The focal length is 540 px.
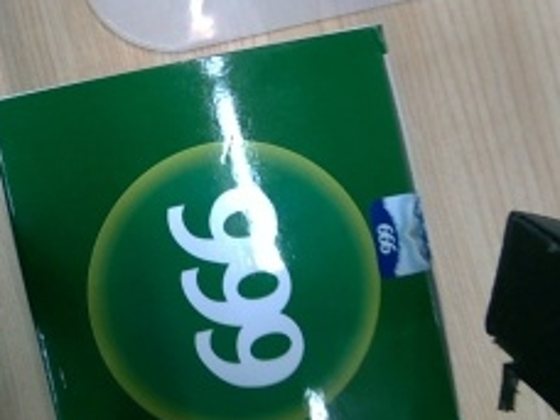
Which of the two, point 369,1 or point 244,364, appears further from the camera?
point 369,1

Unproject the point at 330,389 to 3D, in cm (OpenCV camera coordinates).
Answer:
(0.9, 3.3, 10.2)

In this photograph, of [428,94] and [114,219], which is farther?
[428,94]

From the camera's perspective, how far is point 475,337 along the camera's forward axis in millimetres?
203

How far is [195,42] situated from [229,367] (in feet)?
0.369

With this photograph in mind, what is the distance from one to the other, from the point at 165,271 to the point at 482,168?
0.142m

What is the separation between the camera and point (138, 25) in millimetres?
165

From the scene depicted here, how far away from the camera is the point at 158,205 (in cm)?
9.5

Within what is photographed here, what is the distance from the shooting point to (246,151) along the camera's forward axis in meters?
0.099

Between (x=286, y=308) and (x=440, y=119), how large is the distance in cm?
12.2

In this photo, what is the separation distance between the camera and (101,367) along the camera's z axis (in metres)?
0.092

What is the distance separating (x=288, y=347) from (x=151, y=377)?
0.084ft

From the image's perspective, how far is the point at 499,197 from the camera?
0.670 ft

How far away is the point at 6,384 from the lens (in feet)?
0.511

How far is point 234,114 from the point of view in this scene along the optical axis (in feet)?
0.322

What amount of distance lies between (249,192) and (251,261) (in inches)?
0.49

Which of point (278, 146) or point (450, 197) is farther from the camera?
point (450, 197)

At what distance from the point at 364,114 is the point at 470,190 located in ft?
0.358

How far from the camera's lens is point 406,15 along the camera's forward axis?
0.633ft

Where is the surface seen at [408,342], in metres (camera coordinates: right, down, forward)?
(0.023, 0.025, 0.107)

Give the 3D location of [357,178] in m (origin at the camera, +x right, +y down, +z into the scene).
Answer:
(0.014, -0.006, 0.104)
